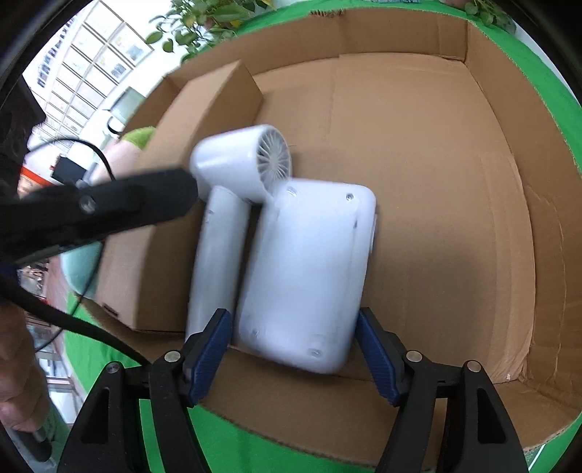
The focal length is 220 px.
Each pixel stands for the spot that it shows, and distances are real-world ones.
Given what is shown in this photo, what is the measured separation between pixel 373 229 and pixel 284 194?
5.4cm

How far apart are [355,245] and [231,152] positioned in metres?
0.089

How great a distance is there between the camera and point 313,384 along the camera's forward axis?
0.363 ft

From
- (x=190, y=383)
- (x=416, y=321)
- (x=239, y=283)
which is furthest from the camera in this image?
(x=239, y=283)

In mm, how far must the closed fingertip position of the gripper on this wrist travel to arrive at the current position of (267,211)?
62

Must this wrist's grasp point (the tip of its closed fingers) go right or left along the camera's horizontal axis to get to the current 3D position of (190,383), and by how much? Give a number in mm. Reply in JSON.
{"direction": "left", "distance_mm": 37}

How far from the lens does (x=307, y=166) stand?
0.553ft

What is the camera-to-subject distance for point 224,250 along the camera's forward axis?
0.428 feet

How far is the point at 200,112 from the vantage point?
0.143m

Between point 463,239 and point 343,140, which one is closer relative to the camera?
point 463,239

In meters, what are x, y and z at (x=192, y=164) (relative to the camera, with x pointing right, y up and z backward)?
(-0.067, 0.059, -0.131)

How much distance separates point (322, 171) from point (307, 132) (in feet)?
0.161

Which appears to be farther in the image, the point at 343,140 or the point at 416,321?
the point at 343,140

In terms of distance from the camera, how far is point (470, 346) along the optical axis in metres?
0.097

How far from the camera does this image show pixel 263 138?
12.3 centimetres

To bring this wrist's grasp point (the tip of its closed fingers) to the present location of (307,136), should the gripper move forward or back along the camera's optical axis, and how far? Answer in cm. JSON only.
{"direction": "forward", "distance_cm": 4.8}

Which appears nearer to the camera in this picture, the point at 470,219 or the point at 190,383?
the point at 190,383

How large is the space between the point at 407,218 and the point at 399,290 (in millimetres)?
50

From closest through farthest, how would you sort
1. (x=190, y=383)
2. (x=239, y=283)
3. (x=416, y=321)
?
(x=190, y=383) < (x=416, y=321) < (x=239, y=283)

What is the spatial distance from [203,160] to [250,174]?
3.6 centimetres

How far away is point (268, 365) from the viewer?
125mm

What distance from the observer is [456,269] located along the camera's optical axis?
0.376 ft

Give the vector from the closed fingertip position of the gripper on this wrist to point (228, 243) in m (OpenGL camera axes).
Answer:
(-0.040, 0.042, -0.003)

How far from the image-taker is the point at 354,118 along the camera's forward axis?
166mm

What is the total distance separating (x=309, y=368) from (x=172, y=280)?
0.102 meters

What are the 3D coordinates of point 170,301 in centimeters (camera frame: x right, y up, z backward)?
(-8.1, -3.3, -13.1)

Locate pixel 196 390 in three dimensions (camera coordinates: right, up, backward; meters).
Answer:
(-0.033, -0.049, -0.062)
